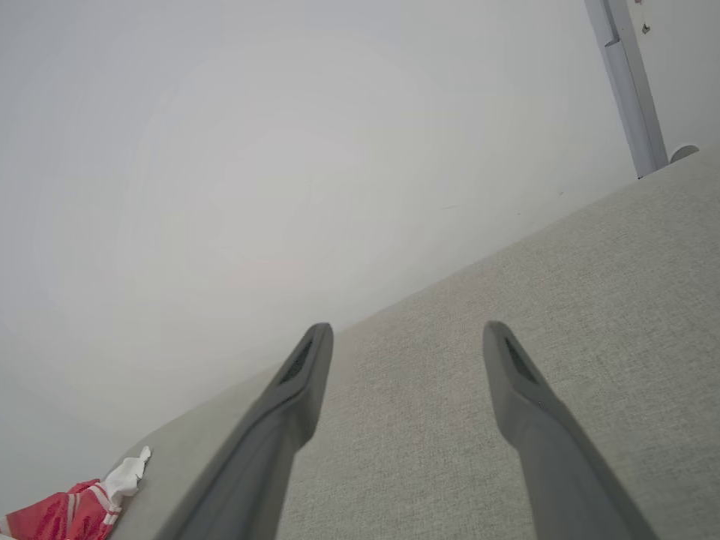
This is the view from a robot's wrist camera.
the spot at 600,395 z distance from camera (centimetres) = 20.5
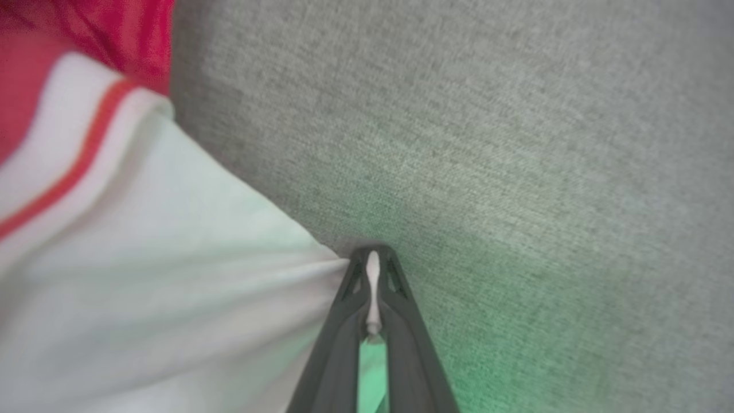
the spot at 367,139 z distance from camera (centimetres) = 9.2
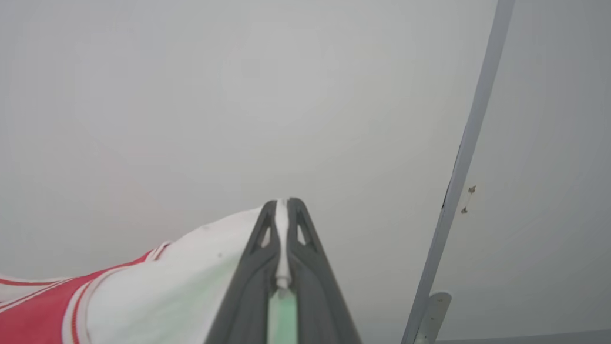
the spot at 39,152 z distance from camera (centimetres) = 29.1
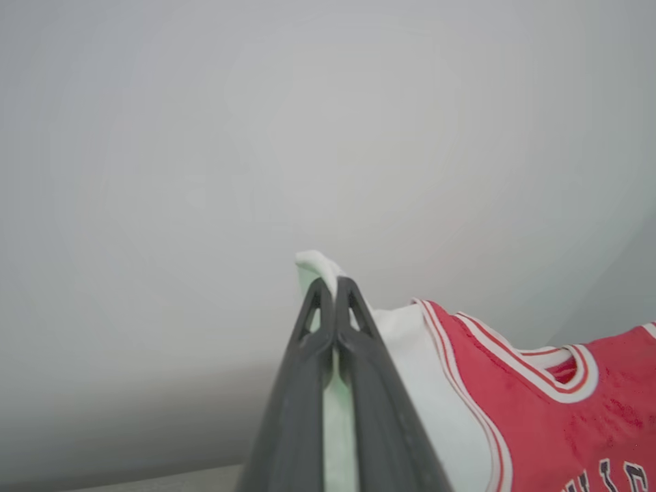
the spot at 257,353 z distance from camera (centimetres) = 37.7
